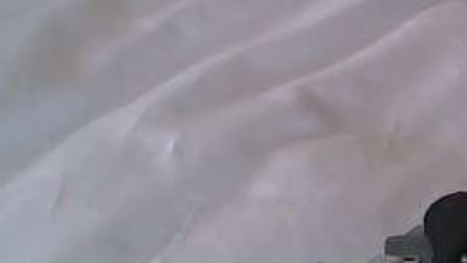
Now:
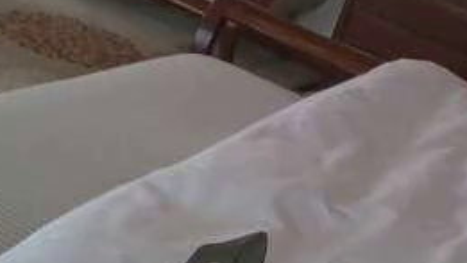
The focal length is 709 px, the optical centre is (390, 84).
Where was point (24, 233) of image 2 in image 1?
out of view
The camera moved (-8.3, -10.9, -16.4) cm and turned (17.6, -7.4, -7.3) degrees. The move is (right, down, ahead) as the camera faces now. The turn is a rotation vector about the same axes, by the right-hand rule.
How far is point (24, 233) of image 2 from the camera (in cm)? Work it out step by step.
Match in image 1: out of view, so can't triangulate
Depth ≈ 79.8 cm
